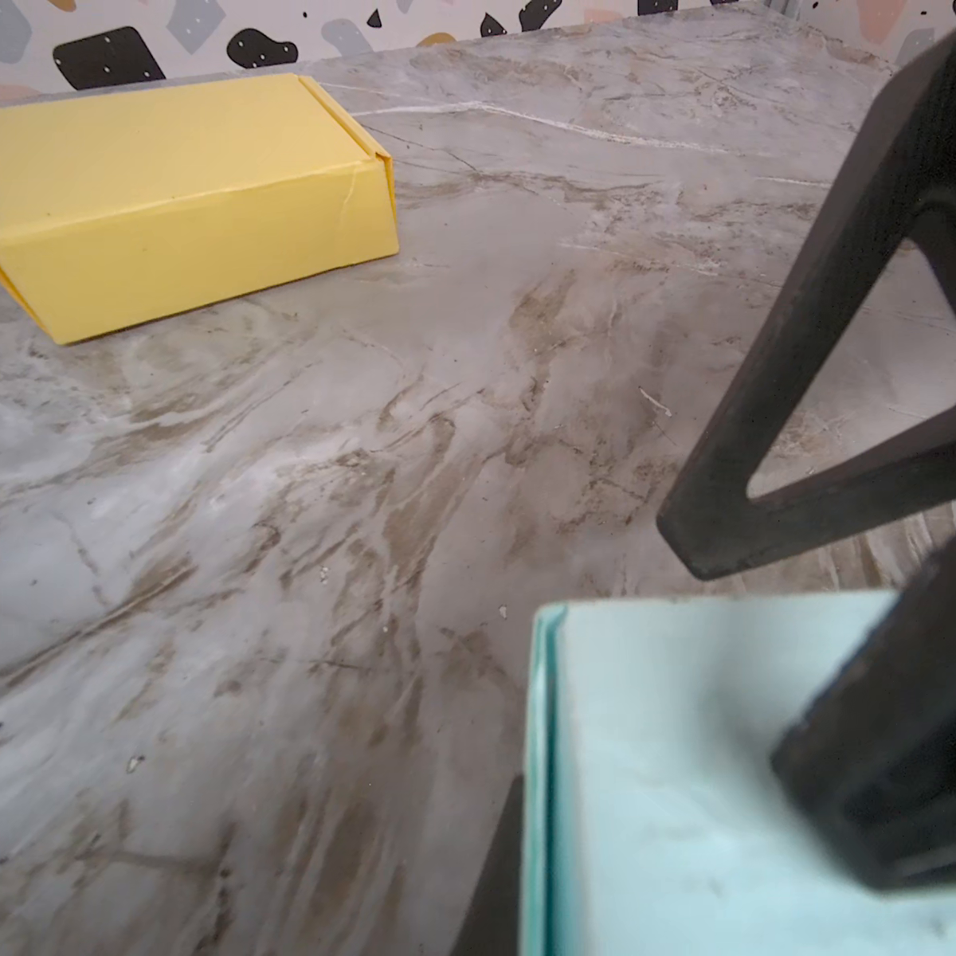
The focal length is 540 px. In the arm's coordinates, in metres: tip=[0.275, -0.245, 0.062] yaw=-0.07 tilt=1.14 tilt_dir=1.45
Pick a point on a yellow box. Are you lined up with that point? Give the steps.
Yellow box: at (146, 204)
Going straight down, the gripper lands at: (528, 858)
Gap right in the picture ≈ -0.152 m
Gap up in the picture ≈ 0.194 m
Picture right, in the arm's axes = (cos(yaw), sin(yaw)) = (cos(-0.07), sin(-0.07)) = (0.998, -0.070)
Picture up, in the arm's axes = (-sin(yaw), cos(yaw)) = (0.070, 0.998)
Move = gap right * picture right + gap up * picture up = -0.152 * (0.998, -0.070) + 0.194 * (0.070, 0.998) = (-0.138, 0.204) m
Target = tip + move = (0.275, -0.245) + (-0.138, 0.204) = (0.137, -0.041) m
Length of the move = sqrt((-0.138)^2 + 0.204^2) = 0.246 m
Lined up (within 0.02 m)? 0.246 >= 0.02, so no
